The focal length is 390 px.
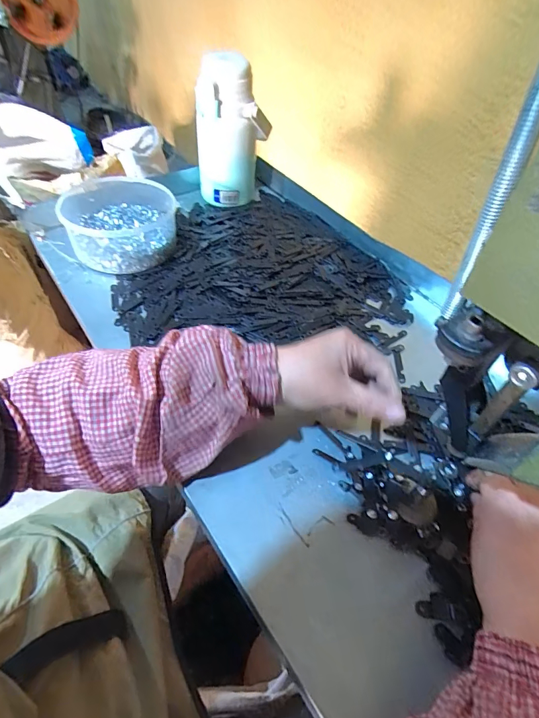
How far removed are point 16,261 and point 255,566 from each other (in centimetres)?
107.0

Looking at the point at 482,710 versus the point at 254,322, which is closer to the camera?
the point at 482,710

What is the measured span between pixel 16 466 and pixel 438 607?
334 mm

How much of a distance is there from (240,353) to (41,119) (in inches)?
49.86

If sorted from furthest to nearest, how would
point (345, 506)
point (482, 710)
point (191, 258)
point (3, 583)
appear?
point (191, 258) → point (3, 583) → point (345, 506) → point (482, 710)

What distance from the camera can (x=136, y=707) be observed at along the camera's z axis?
38.2cm

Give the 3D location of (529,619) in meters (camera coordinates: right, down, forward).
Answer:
(0.156, 0.157, 0.234)

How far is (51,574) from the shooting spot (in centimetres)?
43.8

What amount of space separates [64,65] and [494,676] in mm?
2601

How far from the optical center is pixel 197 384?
1.025ft

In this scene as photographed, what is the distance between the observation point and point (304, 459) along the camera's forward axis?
36.5 cm

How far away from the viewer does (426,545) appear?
1.040 feet

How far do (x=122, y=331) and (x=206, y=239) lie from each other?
202 millimetres

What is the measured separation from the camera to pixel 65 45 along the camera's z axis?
1.896 m

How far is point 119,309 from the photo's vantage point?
48.2cm

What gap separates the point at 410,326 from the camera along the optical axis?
0.496 meters

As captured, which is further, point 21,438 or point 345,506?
point 345,506

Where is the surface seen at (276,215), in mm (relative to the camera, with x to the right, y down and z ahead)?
(11, -234, 631)

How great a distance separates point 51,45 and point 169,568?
2379 mm

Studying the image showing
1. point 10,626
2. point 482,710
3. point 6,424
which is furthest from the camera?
point 10,626

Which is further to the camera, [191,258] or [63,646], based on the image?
[191,258]

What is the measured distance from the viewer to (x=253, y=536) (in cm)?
31.7

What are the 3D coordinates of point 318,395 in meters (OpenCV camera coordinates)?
(0.040, 0.030, 0.318)
